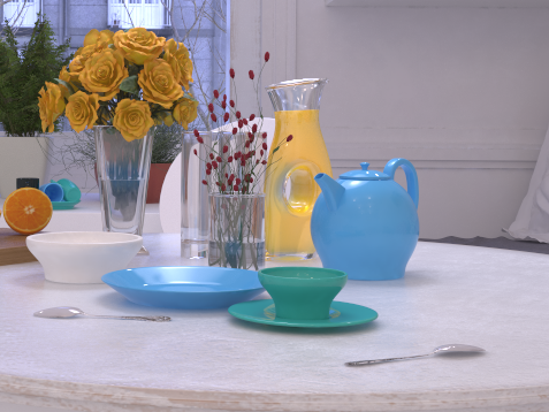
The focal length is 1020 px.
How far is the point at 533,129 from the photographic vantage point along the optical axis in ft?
11.6

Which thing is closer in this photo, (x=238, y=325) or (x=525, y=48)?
(x=238, y=325)

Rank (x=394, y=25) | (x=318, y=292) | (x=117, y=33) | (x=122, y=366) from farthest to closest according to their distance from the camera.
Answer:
(x=394, y=25), (x=117, y=33), (x=318, y=292), (x=122, y=366)

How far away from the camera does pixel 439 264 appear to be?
149cm

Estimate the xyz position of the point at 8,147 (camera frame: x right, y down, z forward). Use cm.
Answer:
(-73, -16, 276)

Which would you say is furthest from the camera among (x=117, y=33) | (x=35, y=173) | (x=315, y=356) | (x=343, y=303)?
(x=35, y=173)

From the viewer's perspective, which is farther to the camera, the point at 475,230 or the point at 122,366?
the point at 475,230

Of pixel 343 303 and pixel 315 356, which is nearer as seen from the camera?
pixel 315 356

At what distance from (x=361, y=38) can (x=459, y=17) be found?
34 cm

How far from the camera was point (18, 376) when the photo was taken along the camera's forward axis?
0.77m

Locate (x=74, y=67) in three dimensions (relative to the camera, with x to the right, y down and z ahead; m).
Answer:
(-0.30, -0.20, 1.48)

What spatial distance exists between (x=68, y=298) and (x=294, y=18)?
2.41 metres

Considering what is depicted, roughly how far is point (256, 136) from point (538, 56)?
223cm

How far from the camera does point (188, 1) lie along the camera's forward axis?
21.9ft

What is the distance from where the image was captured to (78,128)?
1.43m

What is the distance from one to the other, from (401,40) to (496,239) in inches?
29.0

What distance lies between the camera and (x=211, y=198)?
1306mm

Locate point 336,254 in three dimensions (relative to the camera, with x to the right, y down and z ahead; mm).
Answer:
(77, 61, 1312)

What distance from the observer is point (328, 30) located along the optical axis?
11.3 ft

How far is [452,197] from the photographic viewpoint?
11.6ft

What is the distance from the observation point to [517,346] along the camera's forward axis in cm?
93

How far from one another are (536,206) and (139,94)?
7.27 feet

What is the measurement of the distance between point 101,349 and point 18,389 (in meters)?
0.12
